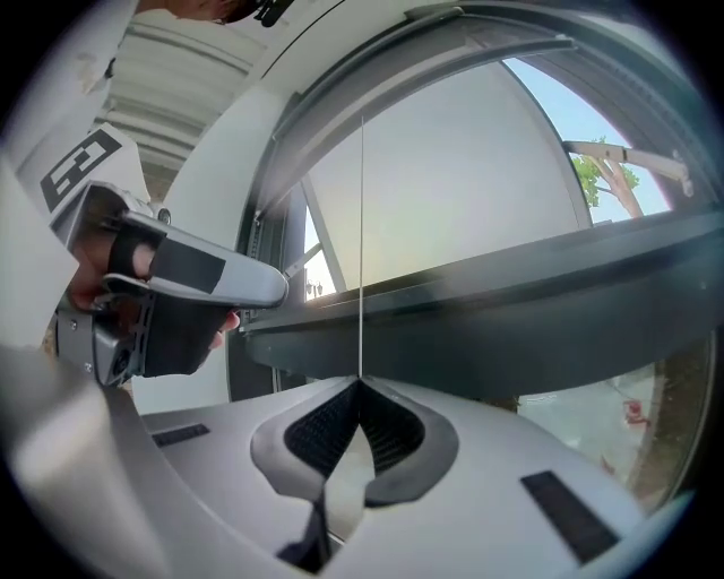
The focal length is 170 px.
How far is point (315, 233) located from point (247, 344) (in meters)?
0.440

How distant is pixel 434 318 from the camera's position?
0.123 metres

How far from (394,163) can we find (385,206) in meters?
0.139

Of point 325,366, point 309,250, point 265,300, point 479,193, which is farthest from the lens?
point 309,250

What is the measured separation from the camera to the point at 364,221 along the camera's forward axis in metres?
0.548

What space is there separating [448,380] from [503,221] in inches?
17.24

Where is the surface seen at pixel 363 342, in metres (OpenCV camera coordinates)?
(0.004, 0.050, 0.161)

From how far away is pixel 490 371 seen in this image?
0.314ft

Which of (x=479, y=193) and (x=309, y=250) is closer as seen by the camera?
(x=479, y=193)

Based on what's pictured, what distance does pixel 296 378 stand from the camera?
1.470 ft

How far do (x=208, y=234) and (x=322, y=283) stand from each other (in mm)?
398

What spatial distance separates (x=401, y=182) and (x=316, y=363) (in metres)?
0.516

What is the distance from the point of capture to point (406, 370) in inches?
5.27

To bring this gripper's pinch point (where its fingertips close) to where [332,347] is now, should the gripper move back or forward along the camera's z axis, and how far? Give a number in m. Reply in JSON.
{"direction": "forward", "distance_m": 0.084}

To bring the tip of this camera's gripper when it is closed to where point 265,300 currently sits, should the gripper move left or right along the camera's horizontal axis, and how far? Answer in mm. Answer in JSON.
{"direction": "left", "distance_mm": 48}

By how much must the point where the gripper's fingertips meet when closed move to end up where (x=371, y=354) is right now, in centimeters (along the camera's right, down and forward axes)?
(1.8, 0.7, 4.9)

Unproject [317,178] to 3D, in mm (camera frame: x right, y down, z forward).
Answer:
(-170, -447, 606)

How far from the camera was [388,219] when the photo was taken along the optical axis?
504 mm

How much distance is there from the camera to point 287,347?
24.9 cm

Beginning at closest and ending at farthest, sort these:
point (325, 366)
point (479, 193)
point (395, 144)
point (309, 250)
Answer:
point (325, 366)
point (479, 193)
point (395, 144)
point (309, 250)

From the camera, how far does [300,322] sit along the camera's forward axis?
215 millimetres

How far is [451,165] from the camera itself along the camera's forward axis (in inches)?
14.59

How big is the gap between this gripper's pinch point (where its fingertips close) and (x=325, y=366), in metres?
0.104

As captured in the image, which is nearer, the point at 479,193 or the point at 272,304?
the point at 272,304

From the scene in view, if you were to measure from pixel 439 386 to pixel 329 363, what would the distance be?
123 mm

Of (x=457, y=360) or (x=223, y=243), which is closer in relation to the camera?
(x=457, y=360)

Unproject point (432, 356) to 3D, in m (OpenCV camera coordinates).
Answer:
(0.056, 0.051, 0.122)
